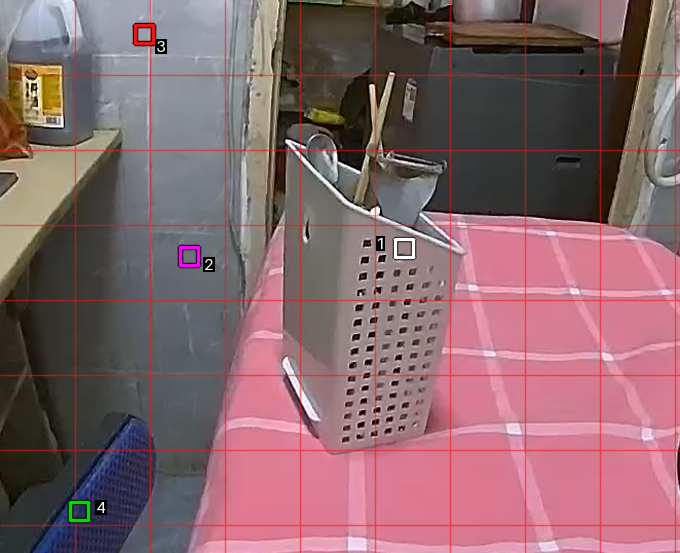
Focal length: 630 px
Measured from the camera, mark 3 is 89.1 cm away.
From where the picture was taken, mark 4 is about 8.6 cm away.
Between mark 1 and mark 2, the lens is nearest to mark 1.
